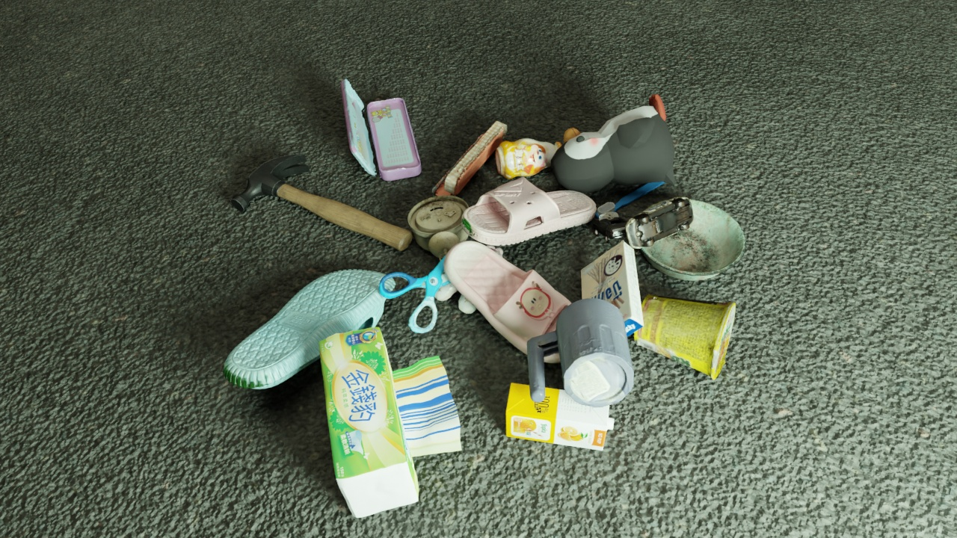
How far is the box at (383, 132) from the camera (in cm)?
120.2
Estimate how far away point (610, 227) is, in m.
1.00
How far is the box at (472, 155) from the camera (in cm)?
114.7
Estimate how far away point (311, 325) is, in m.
0.87
